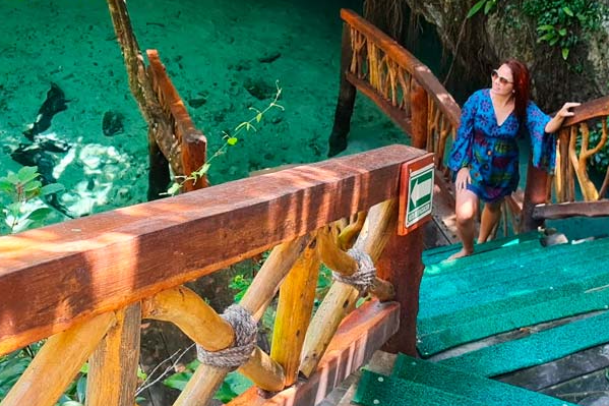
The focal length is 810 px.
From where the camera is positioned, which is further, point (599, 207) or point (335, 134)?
point (335, 134)

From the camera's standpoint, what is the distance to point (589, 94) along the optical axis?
7.65 metres

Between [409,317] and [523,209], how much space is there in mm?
3581

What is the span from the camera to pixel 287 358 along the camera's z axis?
2.32 meters

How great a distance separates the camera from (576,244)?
207 inches

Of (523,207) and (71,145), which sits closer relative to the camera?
(523,207)

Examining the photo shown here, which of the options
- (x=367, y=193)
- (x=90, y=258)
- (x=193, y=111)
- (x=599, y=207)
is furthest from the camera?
(x=193, y=111)

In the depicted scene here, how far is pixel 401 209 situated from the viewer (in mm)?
2585

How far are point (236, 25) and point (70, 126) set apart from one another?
2702 mm

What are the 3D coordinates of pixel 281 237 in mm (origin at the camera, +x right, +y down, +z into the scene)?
(-55, 80, 1944)

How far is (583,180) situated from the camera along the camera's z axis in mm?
5652

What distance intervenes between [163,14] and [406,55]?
4.46 meters

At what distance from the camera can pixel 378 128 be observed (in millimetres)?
10101

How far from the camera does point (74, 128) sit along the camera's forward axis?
364 inches

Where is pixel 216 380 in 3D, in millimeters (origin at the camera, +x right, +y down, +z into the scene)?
(-204, 406, 1936)

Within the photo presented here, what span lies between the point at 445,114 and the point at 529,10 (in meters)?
1.91

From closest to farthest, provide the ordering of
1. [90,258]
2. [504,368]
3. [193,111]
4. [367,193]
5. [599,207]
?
1. [90,258]
2. [367,193]
3. [504,368]
4. [599,207]
5. [193,111]

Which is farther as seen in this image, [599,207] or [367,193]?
[599,207]

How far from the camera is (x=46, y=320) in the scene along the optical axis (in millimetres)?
1334

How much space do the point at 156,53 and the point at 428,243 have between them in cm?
325

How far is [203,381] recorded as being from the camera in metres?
1.91

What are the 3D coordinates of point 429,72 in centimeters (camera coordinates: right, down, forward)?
(110, -114, 698)

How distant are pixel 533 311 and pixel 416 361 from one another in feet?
2.72
